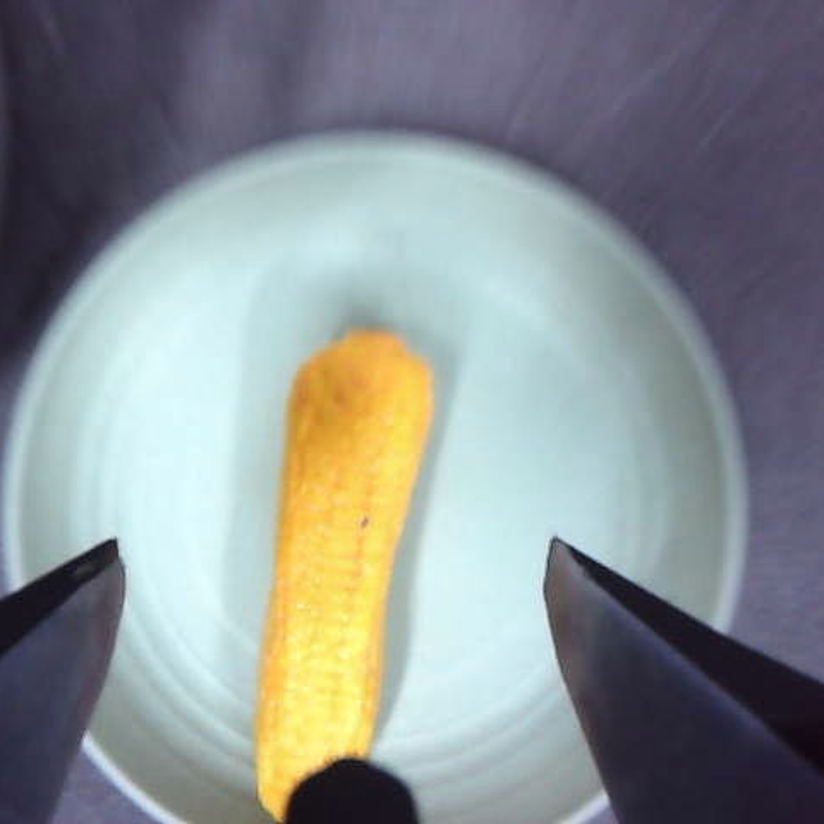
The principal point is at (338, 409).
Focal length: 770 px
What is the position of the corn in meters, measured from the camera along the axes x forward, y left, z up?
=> (0.197, -0.006, 0.003)
